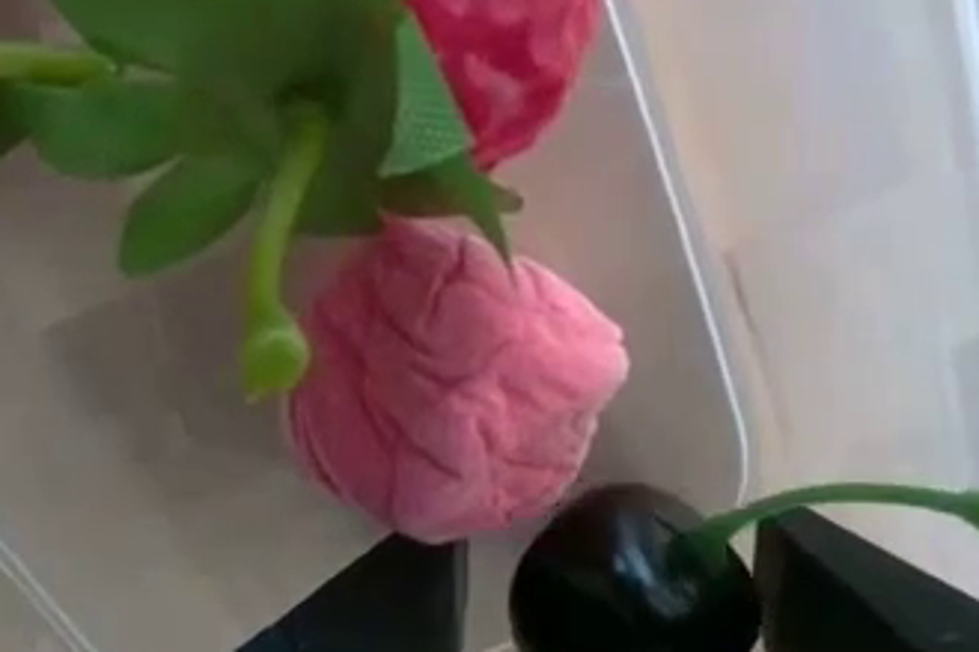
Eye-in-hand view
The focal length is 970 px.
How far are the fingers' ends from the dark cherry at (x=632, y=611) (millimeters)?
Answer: about 12 millimeters
